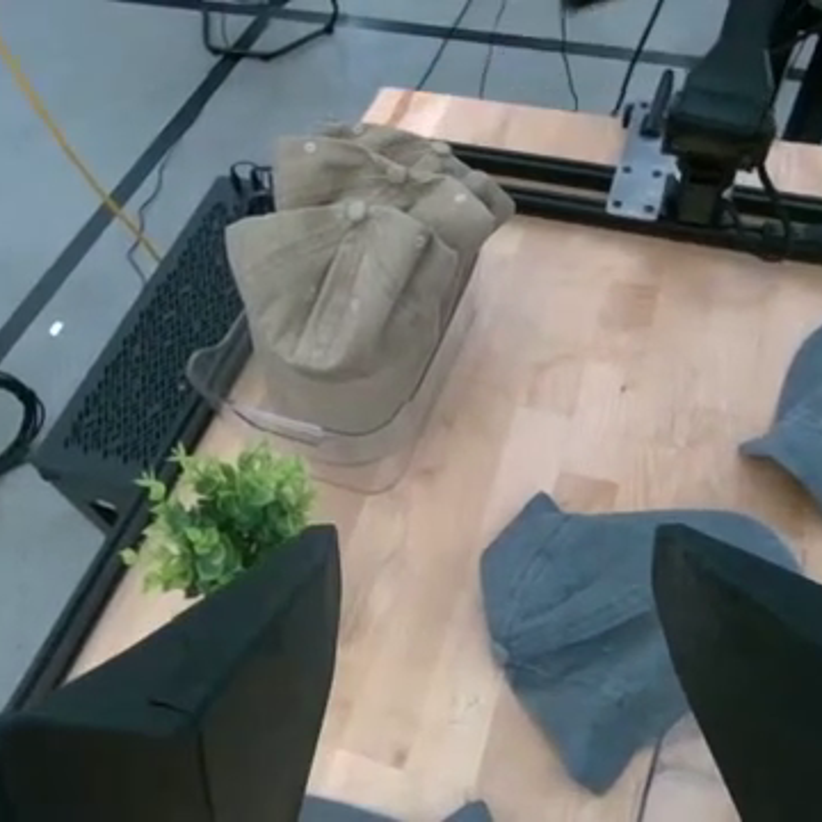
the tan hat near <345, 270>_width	15.0 centimeters
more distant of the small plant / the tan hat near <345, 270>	the tan hat
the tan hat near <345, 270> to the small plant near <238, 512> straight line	19.8 centimeters
